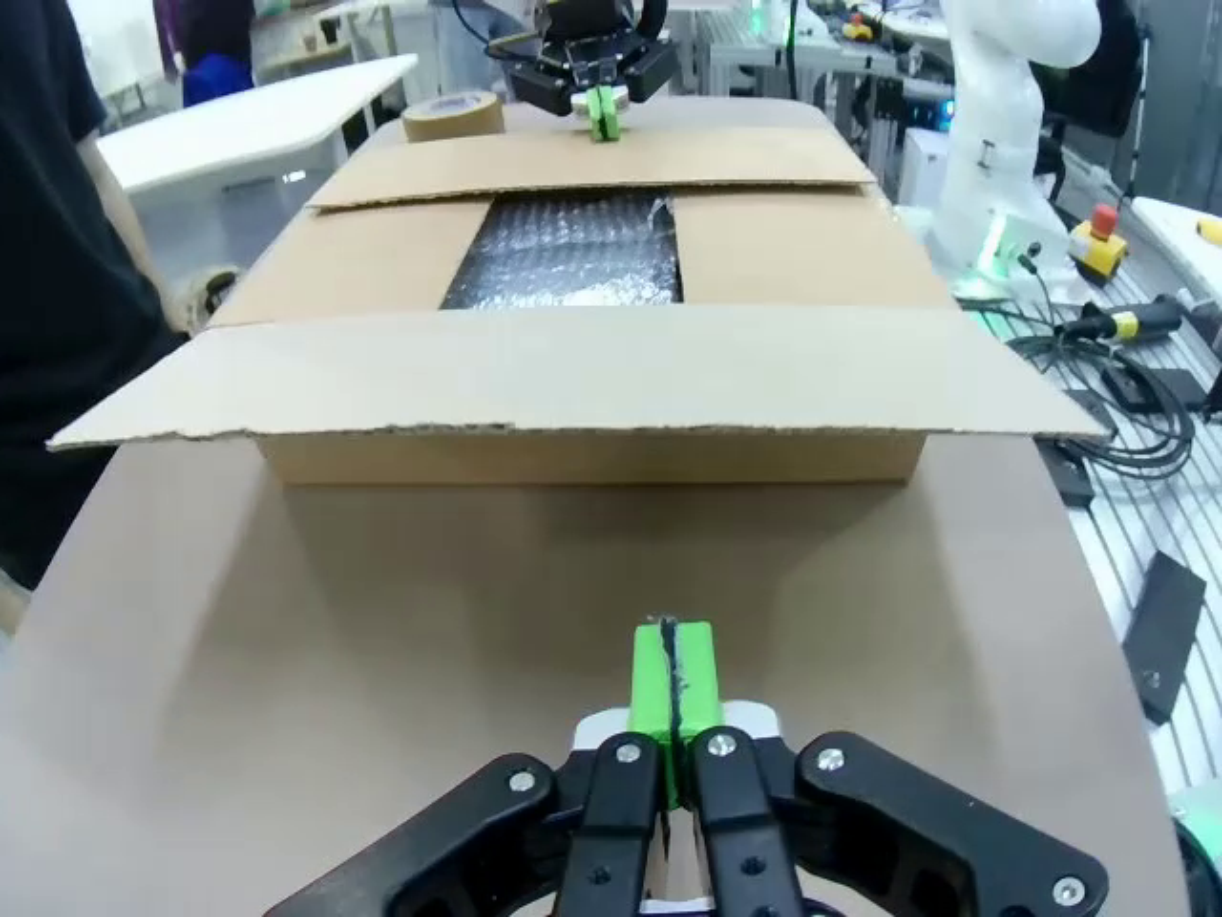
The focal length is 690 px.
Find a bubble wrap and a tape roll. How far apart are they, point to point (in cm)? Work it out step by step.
Bubble wrap: pixel (575, 249), depth ≈ 33.4 cm
Tape roll: pixel (472, 113), depth ≈ 71.3 cm
Gap across the image ≈ 32.8 cm
Depth gap = 71.3 − 33.4 = 37.9 cm
Straight-line distance = √(gap across the image² + depth gap²) = √(32.8² + 37.9²) = 50.1 cm
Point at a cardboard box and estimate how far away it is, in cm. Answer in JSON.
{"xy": [816, 348], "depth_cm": 22.6}
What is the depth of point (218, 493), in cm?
36.5
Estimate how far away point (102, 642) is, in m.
0.292
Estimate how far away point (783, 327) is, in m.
0.247
